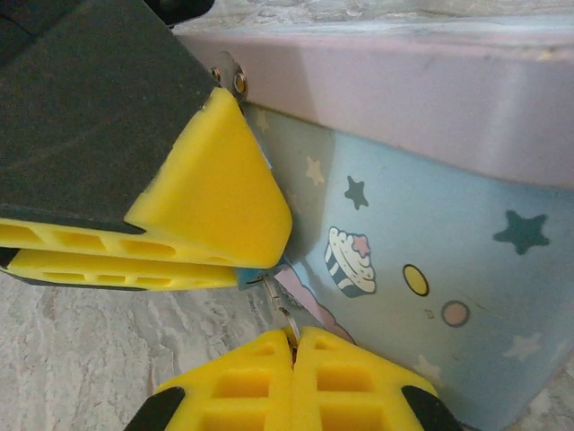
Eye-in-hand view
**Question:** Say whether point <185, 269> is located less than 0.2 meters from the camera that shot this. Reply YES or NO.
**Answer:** YES

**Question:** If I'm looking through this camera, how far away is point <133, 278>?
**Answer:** 0.094 meters

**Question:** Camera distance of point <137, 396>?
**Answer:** 0.152 meters

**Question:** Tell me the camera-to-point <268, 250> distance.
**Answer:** 0.085 meters

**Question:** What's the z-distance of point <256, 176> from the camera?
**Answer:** 0.079 meters

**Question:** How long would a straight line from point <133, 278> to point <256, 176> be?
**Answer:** 0.046 meters

